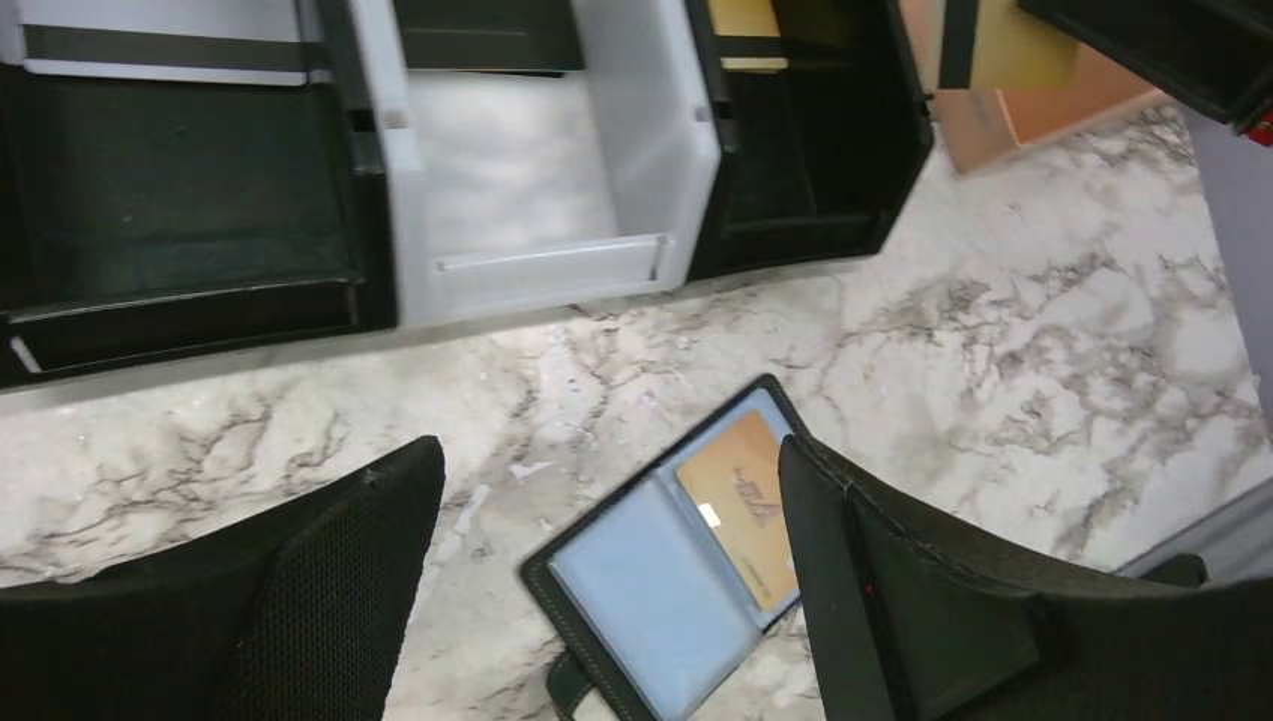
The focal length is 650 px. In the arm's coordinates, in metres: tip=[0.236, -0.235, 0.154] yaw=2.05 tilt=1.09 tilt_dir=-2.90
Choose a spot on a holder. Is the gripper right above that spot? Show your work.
Holder: at (661, 592)
Spot straight below the gripper: (487, 462)
Gap right in the picture ≈ 0.078 m
Gap up in the picture ≈ -0.058 m
Picture right, in the arm's axes = (cos(yaw), sin(yaw)) = (cos(2.05), sin(2.05)) = (-0.461, 0.887)
Picture up, in the arm's axes = (-sin(yaw), cos(yaw)) = (-0.887, -0.461)
Move = gap right × picture right + gap up × picture up = 0.078 × (-0.461, 0.887) + (-0.058) × (-0.887, -0.461) = (0.015, 0.096) m
New position = tip + move = (0.236, -0.235) + (0.015, 0.096) = (0.251, -0.139) m
Distance to move = √(0.015² + 0.096²) = 0.097 m
Lined up (within 0.02 m)? 0.097 ≥ 0.02, so no
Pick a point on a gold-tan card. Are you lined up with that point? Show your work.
Gold-tan card: at (743, 505)
Spot straight below the gripper: (487, 462)
Gap right in the picture ≈ 0.122 m
Gap up in the picture ≈ -0.021 m
Picture right, in the arm's axes = (cos(yaw), sin(yaw)) = (cos(2.05), sin(2.05)) = (-0.461, 0.887)
Picture up, in the arm's axes = (-sin(yaw), cos(yaw)) = (-0.887, -0.461)
Move = gap right × picture right + gap up × picture up = 0.122 × (-0.461, 0.887) + (-0.021) × (-0.887, -0.461) = (-0.038, 0.118) m
New position = tip + move = (0.236, -0.235) + (-0.038, 0.118) = (0.198, -0.117) m
Distance to move = √((-0.038)² + 0.118²) = 0.124 m
Lined up (within 0.02 m)? 0.124 ≥ 0.02, so no
